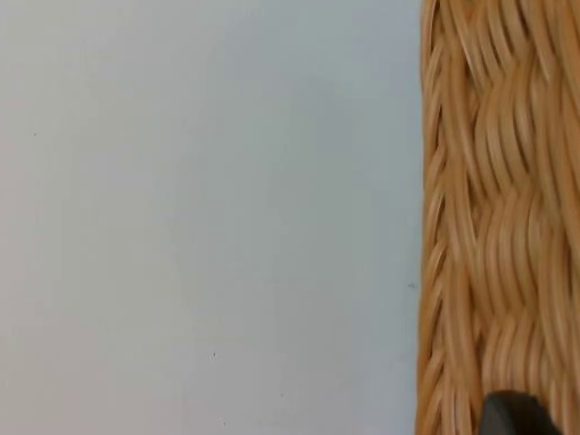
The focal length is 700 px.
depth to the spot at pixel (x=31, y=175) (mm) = 295
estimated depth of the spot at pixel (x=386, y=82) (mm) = 418
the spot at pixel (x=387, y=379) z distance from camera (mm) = 359
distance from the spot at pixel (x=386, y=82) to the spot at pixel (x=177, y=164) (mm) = 151
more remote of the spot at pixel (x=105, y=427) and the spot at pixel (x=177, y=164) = spot at pixel (x=177, y=164)
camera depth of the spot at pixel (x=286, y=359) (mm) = 332
